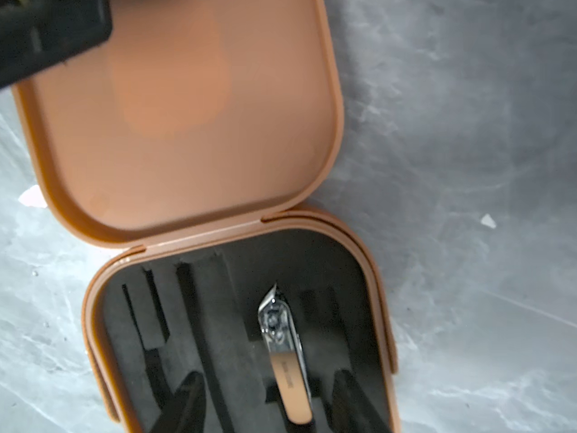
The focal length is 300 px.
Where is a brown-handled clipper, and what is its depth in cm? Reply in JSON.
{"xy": [275, 313], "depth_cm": 10.5}
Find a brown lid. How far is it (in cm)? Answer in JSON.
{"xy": [184, 128], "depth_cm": 10.4}
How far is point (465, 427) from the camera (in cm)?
13.4
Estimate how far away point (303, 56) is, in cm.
9.9
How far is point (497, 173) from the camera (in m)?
0.11
